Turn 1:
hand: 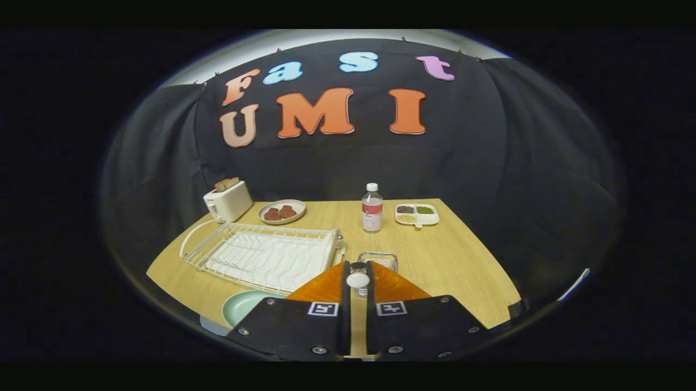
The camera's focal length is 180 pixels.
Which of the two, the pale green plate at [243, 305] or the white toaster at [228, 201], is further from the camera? The white toaster
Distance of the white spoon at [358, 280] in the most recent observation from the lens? Roughly 107 mm
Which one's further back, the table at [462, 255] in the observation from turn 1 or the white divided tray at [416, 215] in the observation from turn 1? The white divided tray
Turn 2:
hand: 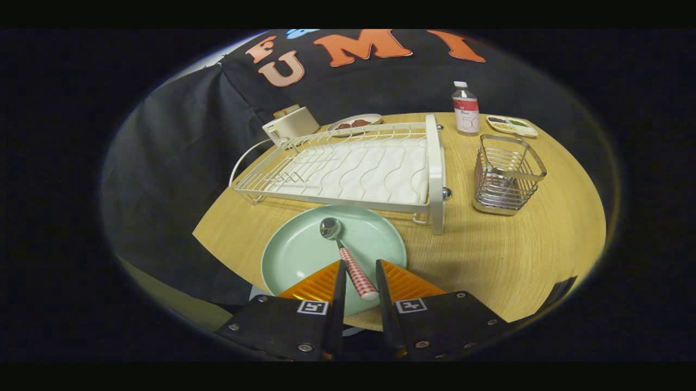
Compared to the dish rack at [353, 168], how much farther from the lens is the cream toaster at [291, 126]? Roughly 191 mm
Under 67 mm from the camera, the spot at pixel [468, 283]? No
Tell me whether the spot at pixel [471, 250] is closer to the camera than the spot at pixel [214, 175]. Yes
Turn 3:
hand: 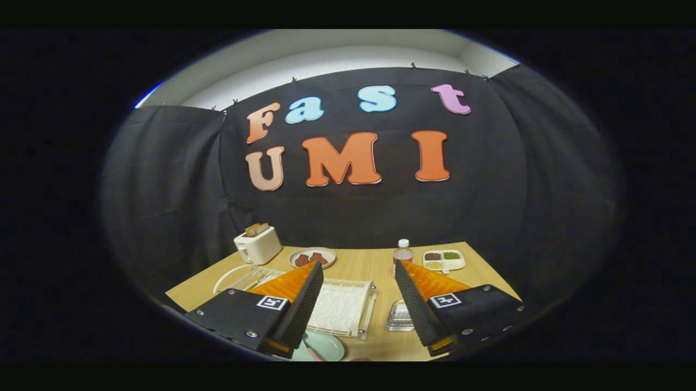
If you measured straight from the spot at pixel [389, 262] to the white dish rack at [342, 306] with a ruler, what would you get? Roughly 303 mm
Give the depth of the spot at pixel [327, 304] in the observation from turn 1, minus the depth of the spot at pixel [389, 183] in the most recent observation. -674 mm
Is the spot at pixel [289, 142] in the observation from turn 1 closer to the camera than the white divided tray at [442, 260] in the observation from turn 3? No
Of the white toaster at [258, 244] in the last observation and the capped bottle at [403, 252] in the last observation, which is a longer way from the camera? The white toaster
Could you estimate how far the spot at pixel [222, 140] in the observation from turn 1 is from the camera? Roughly 728 mm
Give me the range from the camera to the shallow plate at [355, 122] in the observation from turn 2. Roughly 599 mm
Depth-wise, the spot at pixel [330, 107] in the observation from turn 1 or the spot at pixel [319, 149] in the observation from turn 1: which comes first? The spot at pixel [330, 107] in the observation from turn 1
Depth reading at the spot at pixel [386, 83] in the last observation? Roughly 635 mm
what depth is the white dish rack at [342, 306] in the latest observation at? Roughly 404 mm
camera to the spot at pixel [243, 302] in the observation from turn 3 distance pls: Roughly 66 mm
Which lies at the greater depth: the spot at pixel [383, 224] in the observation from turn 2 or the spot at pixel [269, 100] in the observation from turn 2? The spot at pixel [269, 100] in the observation from turn 2
